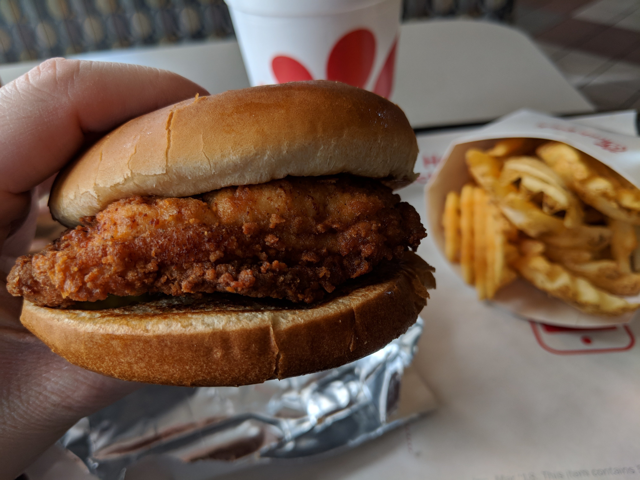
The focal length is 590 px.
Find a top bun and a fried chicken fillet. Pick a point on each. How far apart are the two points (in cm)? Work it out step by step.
Top bun: pixel (241, 146), depth: about 15.2 cm
Fried chicken fillet: pixel (225, 244), depth: about 16.4 cm
Difference across the image: about 2.6 cm
Depth difference = 16.4 - 15.2 = 1.2 cm
Distance = sqrt(difference across the image^2 + depth difference^2) = sqrt(2.6^2 + 1.2^2) = 2.9 cm
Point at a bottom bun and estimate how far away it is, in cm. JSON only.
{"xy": [238, 332], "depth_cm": 15.5}
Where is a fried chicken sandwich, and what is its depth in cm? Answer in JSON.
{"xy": [231, 241], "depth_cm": 16.4}
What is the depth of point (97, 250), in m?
0.165
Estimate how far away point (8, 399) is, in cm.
20.0
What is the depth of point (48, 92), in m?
0.204
